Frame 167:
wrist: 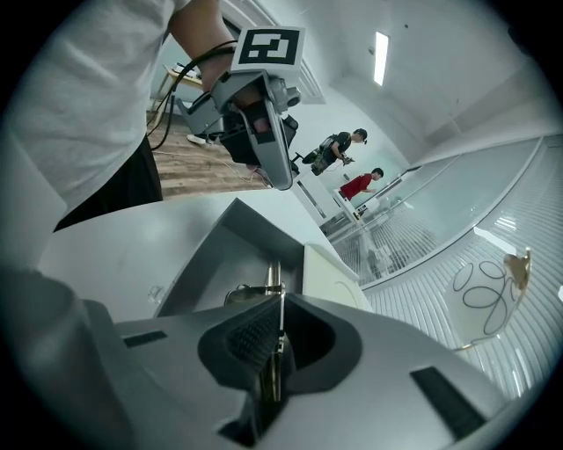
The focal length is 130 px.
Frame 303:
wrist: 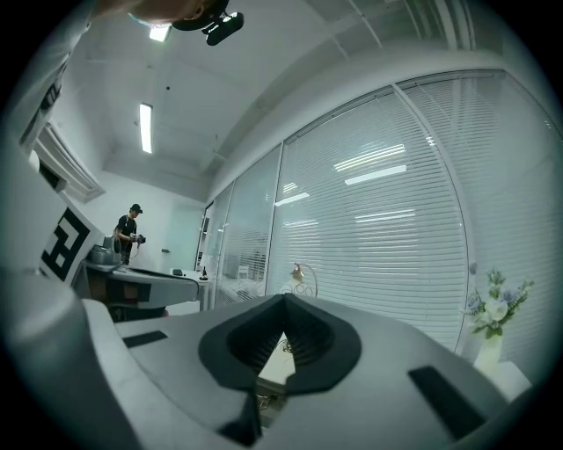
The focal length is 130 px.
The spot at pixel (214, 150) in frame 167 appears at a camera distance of 1.65 m.
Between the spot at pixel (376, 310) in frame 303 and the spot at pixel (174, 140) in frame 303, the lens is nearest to the spot at pixel (376, 310) in frame 303.
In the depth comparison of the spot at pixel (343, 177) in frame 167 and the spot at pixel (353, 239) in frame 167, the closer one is the spot at pixel (353, 239) in frame 167.
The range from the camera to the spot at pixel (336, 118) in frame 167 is 2.57 m.
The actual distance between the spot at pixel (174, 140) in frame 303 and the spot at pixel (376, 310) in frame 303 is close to 4.00 m.
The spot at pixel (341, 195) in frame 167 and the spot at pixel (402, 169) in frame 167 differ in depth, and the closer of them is the spot at pixel (341, 195) in frame 167.
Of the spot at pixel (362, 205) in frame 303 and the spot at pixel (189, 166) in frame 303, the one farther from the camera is the spot at pixel (189, 166) in frame 303.
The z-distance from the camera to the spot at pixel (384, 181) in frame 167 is 2.55 m.
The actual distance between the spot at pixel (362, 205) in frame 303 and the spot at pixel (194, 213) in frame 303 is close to 3.61 m.
